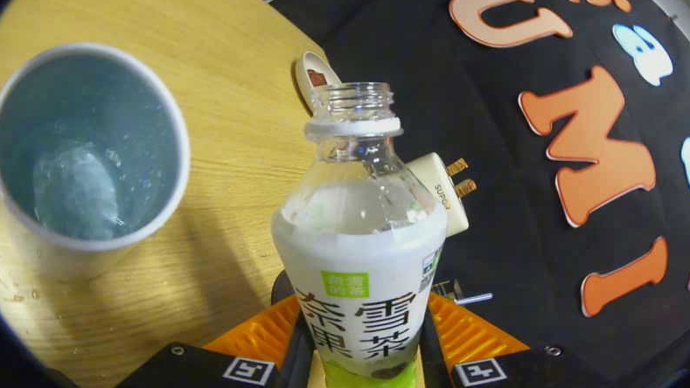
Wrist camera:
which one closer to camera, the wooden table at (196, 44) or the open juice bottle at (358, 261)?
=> The open juice bottle, by the look of it.
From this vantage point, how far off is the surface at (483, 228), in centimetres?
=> Estimated at 55.6 cm.
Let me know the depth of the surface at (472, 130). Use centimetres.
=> It's 56.0 cm away.
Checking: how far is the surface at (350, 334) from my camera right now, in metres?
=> Roughly 0.087 m.
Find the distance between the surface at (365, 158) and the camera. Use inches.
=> About 3.3 in from the camera.
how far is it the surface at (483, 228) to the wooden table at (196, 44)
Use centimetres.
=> The distance is about 61.8 cm.
